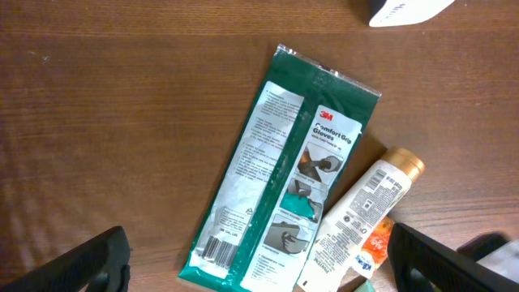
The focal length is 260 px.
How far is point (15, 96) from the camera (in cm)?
28.5
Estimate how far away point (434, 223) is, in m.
0.38
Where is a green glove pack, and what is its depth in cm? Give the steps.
Position in the image: (283, 162)
Endpoints: (229, 161), (325, 204)
Size in pixels = √((325 − 229)² + (204 − 161)²) = 105 px
Real size ≈ 12.5 cm
Distance = focal length × real size / size in pixels = 260 × 12.5 / 105 = 31.0 cm
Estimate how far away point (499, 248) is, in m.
0.24
